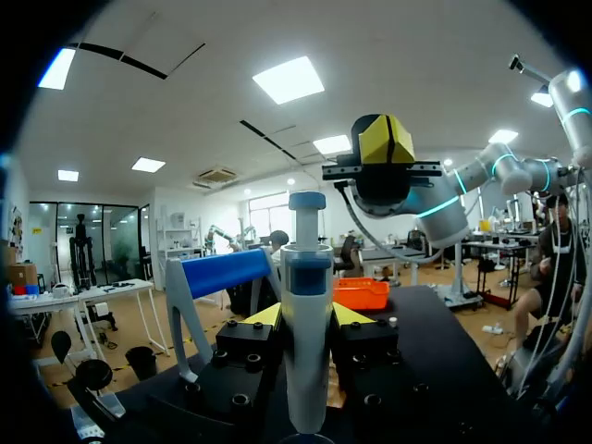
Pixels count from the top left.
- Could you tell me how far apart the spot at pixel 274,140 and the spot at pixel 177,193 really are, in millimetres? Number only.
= 3211
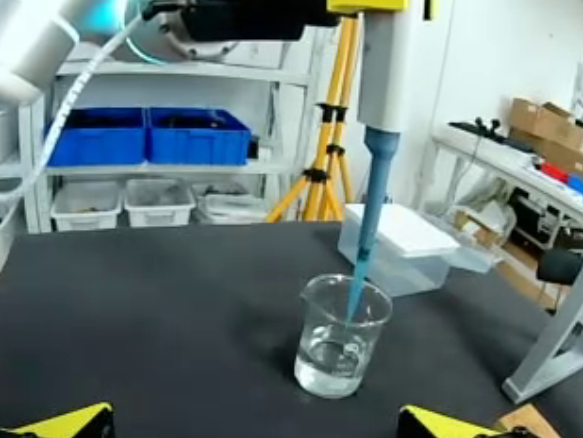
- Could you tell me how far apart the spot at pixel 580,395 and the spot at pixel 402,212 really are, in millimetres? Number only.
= 339
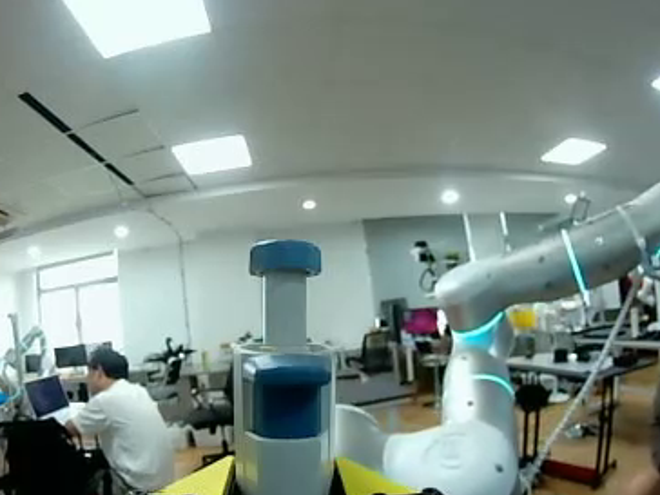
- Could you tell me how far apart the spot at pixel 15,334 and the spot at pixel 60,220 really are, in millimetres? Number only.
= 1791
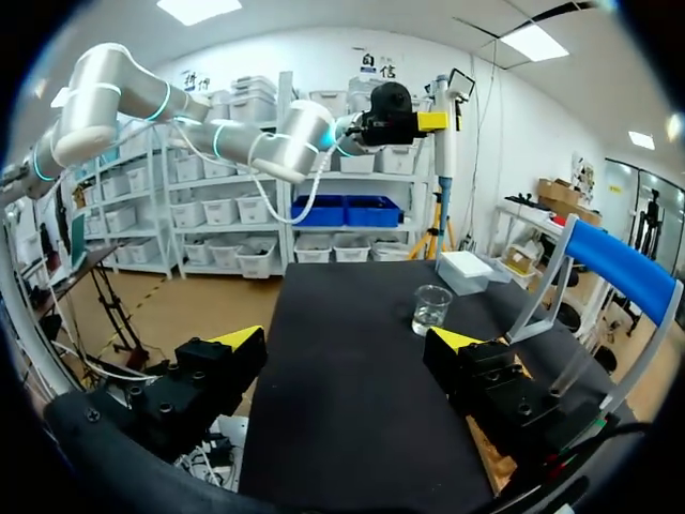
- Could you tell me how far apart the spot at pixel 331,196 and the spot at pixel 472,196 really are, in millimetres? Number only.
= 1620
